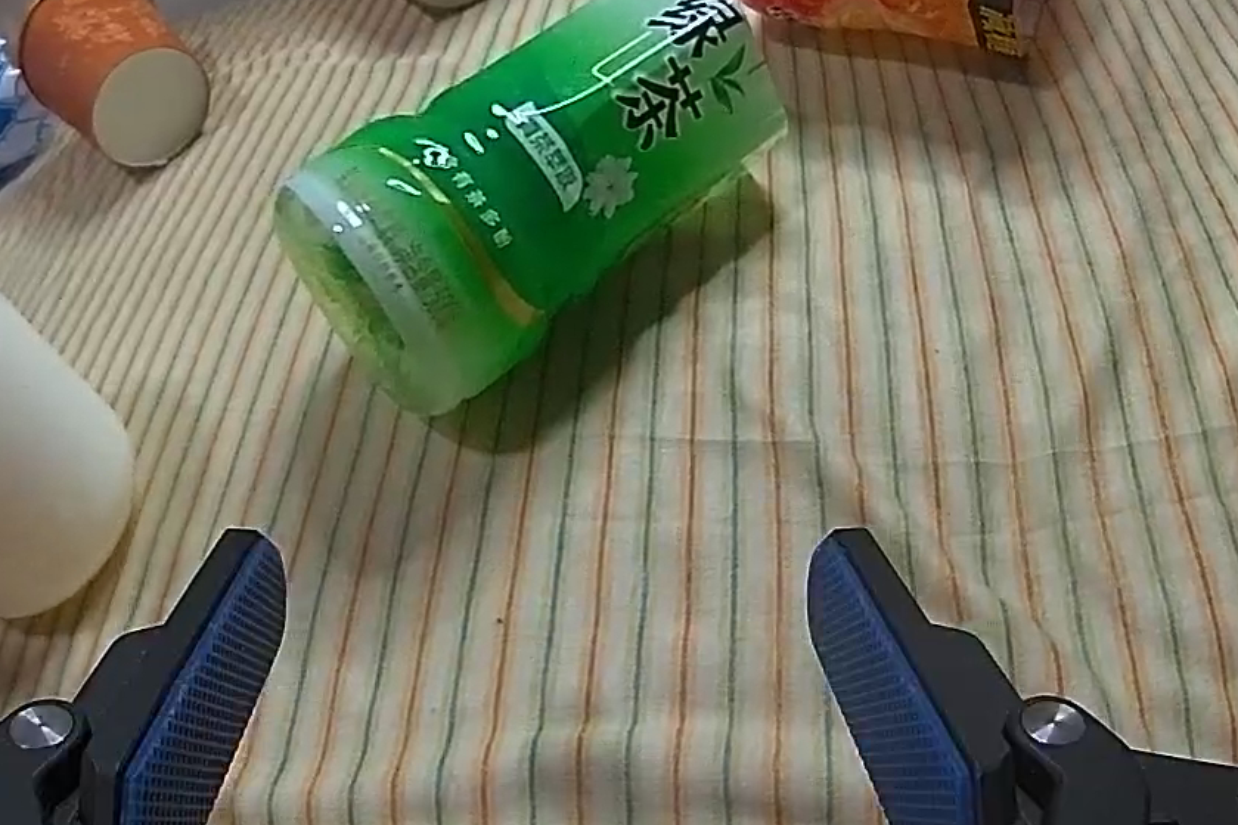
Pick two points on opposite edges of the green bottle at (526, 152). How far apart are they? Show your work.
Physical size ≈ 5.4 cm
Opposite edges: (477, 74), (603, 273)
Apparent size = √((603 - 477)² + (273 - 74)²) = 236 px
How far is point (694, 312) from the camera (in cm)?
22.1
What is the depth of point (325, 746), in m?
0.172
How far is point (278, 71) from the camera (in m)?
0.365
